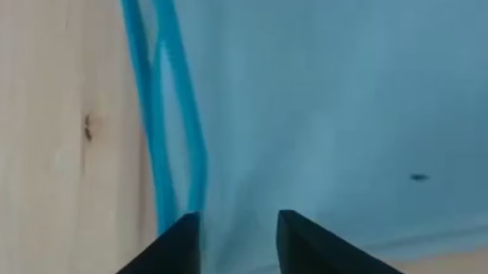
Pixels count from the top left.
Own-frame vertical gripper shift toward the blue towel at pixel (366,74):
up
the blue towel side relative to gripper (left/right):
right
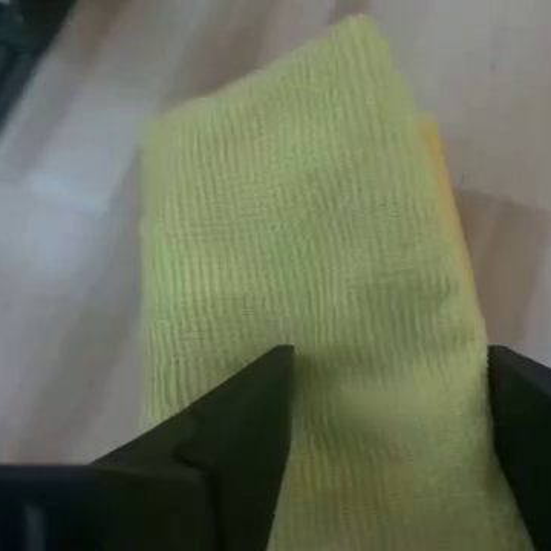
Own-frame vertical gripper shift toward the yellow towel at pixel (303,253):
up
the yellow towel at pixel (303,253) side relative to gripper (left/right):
left
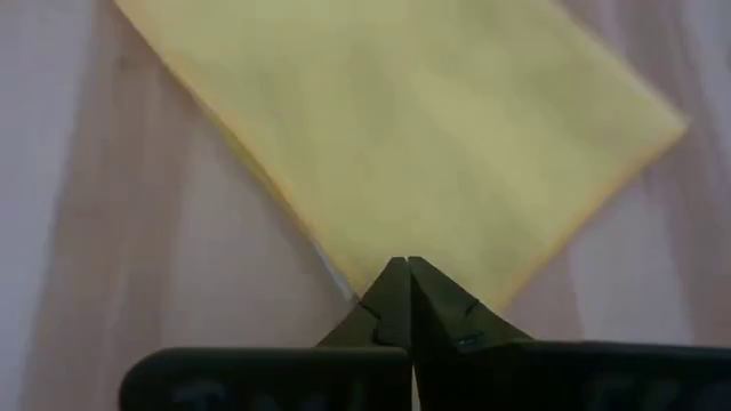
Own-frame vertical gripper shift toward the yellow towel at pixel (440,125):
up
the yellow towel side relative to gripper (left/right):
right
